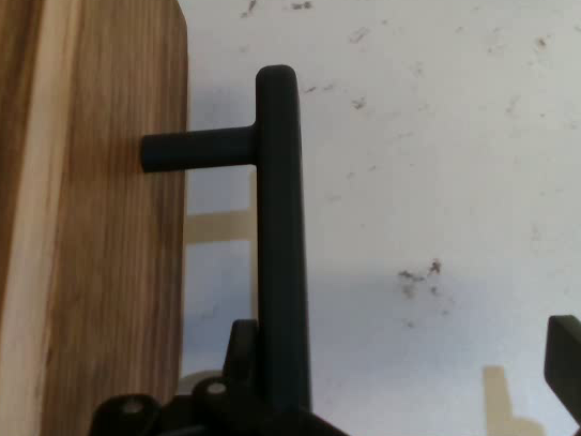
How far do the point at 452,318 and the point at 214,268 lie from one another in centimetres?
9.9

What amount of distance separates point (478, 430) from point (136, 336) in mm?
127

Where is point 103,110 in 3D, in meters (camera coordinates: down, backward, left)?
(-0.033, -0.198, 0.057)

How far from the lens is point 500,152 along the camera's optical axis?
276mm

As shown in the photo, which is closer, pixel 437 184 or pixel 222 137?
pixel 222 137

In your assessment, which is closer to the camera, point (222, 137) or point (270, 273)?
point (270, 273)

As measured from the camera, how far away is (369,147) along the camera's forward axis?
0.286 metres

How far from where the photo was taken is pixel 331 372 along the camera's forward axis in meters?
0.252

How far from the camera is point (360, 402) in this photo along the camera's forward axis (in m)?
0.246

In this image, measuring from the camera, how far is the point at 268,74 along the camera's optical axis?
23.5cm

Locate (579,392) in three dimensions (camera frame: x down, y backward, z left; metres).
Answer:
(0.041, -0.154, -0.068)

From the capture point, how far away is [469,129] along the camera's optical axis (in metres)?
0.282

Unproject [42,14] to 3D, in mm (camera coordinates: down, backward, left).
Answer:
(-54, -173, 66)

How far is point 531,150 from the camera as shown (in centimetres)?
27.4

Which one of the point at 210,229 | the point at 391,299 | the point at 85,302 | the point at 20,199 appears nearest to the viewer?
the point at 20,199

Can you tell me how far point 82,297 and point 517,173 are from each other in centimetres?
18.3

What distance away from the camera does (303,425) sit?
108mm

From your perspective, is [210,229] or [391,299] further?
[210,229]

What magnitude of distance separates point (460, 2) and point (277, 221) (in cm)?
16.5

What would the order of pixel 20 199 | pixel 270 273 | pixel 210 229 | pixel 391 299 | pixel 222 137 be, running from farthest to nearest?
1. pixel 210 229
2. pixel 391 299
3. pixel 222 137
4. pixel 270 273
5. pixel 20 199

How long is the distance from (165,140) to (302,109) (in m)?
0.089

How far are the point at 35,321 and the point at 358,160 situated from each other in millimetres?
168

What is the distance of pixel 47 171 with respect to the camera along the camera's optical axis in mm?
163
